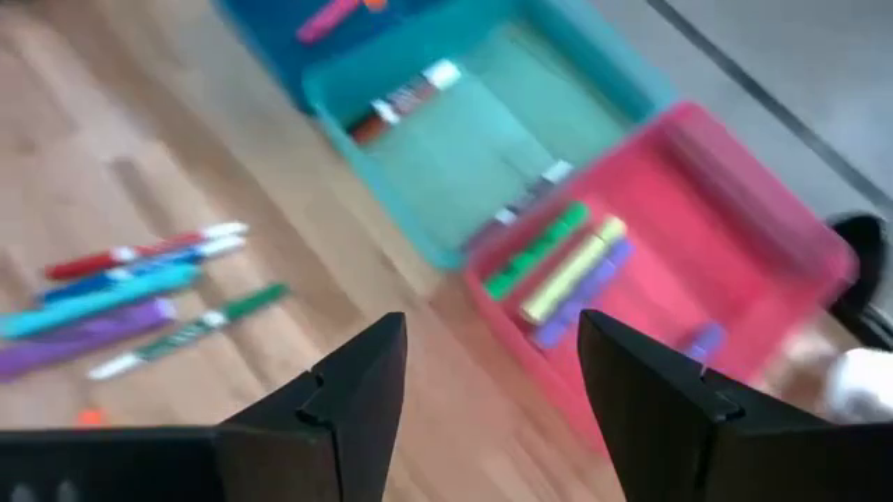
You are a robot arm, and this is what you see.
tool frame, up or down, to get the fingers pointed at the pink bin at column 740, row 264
down
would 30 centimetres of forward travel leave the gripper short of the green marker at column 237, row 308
No.
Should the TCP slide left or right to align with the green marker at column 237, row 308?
left
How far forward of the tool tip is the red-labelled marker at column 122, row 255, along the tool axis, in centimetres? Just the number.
21.5
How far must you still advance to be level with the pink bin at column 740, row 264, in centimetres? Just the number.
27.8
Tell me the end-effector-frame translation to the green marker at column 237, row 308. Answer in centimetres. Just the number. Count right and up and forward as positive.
[-16.9, -9.8, 19.9]
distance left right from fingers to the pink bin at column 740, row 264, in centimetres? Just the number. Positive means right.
24.6
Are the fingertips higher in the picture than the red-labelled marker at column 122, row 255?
No.
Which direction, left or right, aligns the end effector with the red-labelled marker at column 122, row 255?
left
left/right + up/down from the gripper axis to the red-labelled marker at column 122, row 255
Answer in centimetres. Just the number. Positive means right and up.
[-25.7, -6.3]
